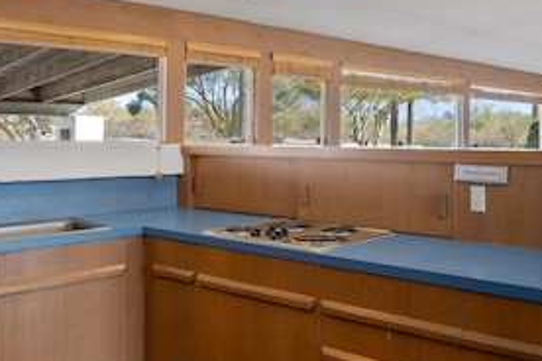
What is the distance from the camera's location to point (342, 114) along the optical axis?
5.48 meters

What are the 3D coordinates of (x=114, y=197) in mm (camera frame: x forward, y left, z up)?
(4014, 923, -91)

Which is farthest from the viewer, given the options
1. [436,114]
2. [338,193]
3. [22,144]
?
[436,114]

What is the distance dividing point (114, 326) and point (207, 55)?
2.06 m

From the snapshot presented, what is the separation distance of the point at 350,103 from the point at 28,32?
282 cm

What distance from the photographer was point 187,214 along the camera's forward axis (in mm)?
3766

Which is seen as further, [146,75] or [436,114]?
[436,114]

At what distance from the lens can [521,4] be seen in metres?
3.79

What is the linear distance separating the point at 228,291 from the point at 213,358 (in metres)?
0.35

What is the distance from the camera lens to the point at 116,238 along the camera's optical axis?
3259mm

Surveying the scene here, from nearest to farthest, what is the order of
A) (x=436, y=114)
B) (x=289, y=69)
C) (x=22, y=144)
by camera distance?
(x=22, y=144)
(x=289, y=69)
(x=436, y=114)

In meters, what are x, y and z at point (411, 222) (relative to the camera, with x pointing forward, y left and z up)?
(2.65, -0.64, -0.19)

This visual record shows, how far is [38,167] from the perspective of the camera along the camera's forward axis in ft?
12.1

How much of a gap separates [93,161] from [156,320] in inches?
44.8

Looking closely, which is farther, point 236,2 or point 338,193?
point 236,2

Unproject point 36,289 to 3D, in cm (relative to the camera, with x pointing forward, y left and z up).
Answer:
(301, 101, -48)

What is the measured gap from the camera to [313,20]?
4.52 metres

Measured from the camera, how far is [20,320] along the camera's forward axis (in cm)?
299

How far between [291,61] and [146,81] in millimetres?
1221

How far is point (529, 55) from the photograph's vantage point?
19.8ft

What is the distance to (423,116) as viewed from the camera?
6.47 meters

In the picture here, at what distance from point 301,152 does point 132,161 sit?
126 cm

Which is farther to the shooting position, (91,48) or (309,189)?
(91,48)
